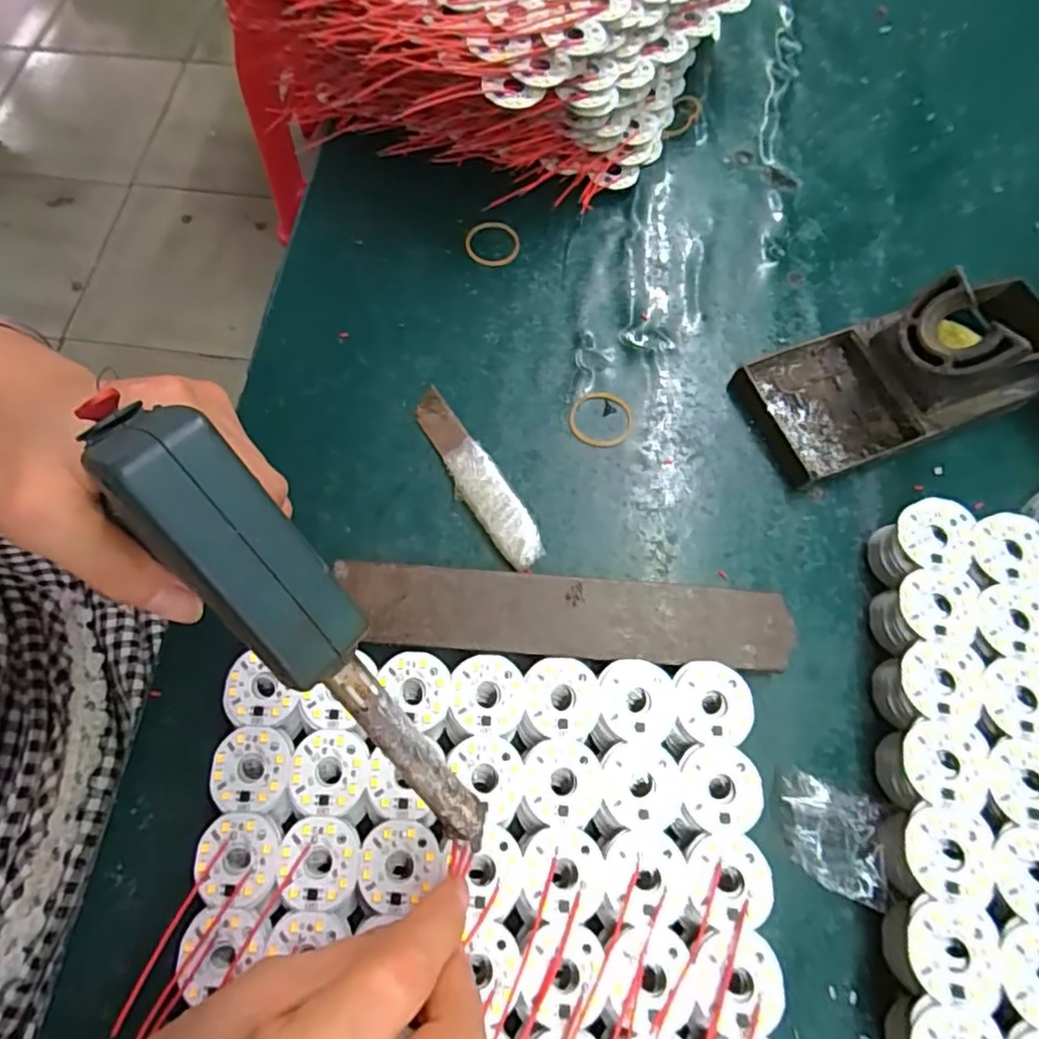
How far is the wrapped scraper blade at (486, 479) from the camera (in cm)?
29.6
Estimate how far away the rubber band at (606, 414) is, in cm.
31.0
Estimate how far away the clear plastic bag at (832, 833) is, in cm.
23.7
